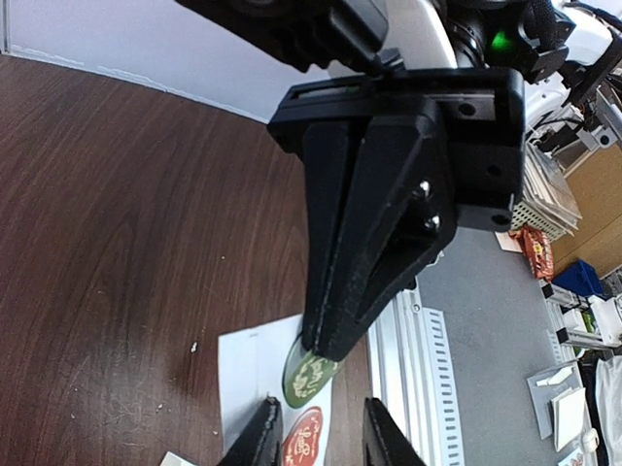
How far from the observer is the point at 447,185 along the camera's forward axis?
0.112 m

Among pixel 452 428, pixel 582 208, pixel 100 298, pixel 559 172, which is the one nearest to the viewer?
pixel 100 298

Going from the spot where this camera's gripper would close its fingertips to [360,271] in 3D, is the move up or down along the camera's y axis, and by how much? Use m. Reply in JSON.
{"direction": "up", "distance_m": 0.045}

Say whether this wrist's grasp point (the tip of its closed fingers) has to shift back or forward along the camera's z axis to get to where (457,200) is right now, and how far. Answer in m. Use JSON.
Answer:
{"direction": "forward", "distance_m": 0.030}

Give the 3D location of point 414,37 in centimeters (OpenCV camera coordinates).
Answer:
(3.1, -6.7, 8.9)

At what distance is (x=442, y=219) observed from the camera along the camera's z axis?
12.0cm

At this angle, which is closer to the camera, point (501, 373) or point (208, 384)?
point (208, 384)

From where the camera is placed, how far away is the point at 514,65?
0.502 ft

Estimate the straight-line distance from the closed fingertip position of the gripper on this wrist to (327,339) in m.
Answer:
0.024

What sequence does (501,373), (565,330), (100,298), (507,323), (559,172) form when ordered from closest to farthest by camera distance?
(100,298) < (501,373) < (507,323) < (565,330) < (559,172)

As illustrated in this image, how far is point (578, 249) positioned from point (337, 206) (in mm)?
2885

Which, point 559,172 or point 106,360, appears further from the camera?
point 559,172

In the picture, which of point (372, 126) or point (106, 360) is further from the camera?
point (106, 360)

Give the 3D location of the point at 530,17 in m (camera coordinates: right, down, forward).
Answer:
(0.120, -0.128, 0.129)

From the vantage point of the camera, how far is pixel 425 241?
0.411 ft

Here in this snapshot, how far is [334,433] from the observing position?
27.4 centimetres

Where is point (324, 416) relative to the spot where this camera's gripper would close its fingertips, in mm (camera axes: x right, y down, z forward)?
(1, 14, 21)

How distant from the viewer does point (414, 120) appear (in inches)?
3.57

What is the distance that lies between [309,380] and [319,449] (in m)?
0.041

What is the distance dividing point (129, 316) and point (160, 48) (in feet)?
1.409

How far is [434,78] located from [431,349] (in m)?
0.357

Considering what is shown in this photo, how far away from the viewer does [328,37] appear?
2.67 inches

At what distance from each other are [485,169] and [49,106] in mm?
505

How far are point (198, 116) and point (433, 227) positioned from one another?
0.420m

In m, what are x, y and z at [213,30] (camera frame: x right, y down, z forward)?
(-0.162, -0.325, 0.410)

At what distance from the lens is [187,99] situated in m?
0.444

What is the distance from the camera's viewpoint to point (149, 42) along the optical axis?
414 mm
